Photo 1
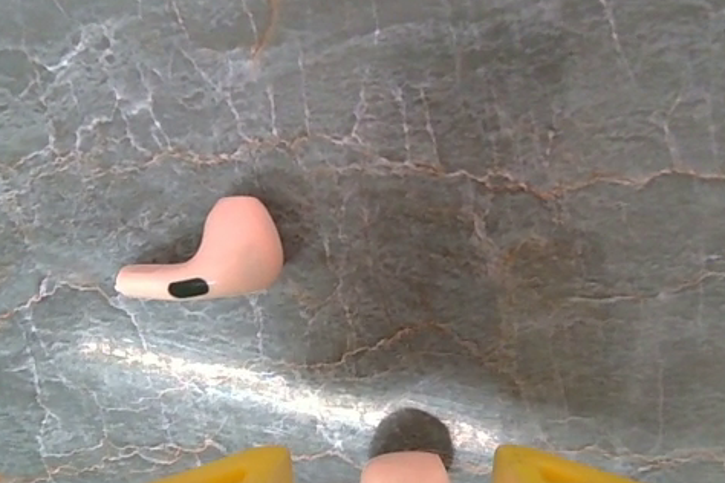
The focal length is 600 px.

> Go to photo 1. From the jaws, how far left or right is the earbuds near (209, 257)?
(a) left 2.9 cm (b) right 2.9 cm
a
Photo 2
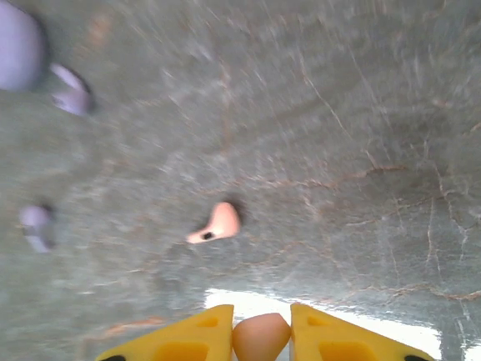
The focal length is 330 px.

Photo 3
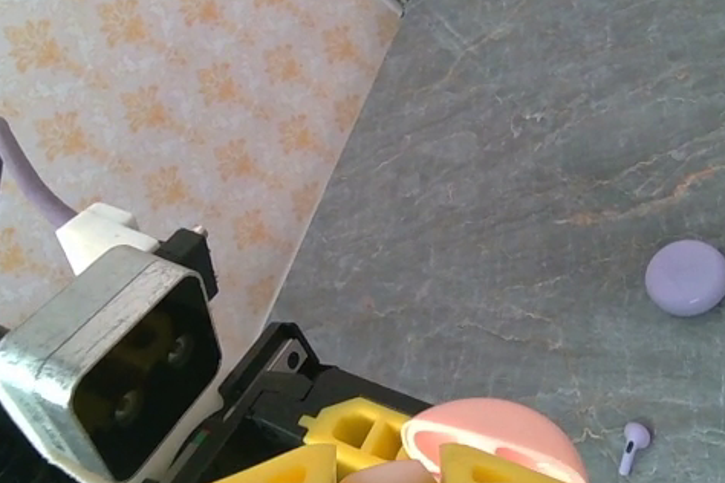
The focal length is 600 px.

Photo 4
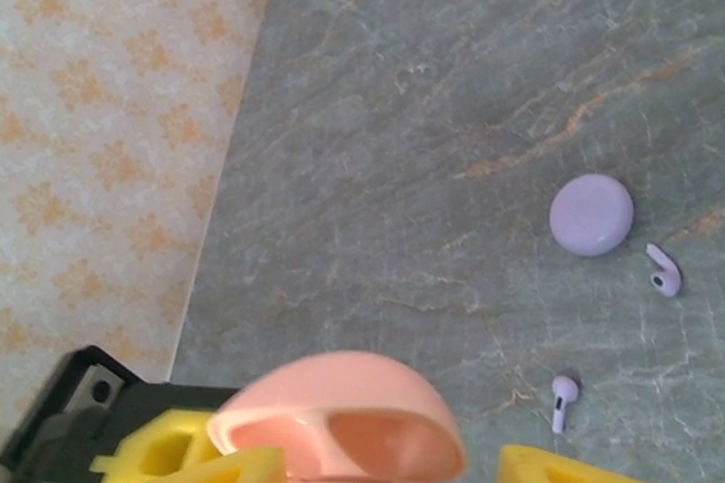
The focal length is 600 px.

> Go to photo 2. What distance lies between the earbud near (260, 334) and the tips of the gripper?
0.9 cm
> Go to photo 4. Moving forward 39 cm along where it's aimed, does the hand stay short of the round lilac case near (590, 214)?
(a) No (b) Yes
a
